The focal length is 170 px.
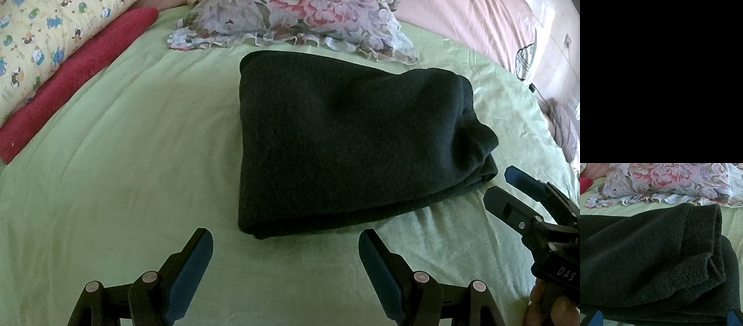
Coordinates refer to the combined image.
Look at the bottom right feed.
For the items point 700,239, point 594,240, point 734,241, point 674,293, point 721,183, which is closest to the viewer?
point 674,293

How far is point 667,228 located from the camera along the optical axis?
16.4 cm

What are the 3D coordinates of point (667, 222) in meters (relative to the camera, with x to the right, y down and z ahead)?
(0.006, -0.021, 0.166)

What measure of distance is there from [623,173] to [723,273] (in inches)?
15.82

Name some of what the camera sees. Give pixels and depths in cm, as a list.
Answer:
- dark pants (636, 262): 15.5 cm

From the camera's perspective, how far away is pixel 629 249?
0.161 m

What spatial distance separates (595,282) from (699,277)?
97 mm

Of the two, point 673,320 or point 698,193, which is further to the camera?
point 698,193

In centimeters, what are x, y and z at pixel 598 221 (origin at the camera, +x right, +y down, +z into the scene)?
(-9.0, -3.4, 23.5)

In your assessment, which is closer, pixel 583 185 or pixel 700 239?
pixel 700 239

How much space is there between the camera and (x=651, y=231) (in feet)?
0.539

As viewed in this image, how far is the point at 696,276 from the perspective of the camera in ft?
0.423

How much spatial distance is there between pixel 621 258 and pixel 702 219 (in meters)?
0.088

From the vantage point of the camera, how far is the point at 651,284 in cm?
13.9

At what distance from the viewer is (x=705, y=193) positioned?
0.366 meters

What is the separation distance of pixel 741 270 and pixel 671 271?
4.00 inches

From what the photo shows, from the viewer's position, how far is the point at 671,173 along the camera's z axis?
37.6 centimetres

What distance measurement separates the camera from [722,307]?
5.09 inches
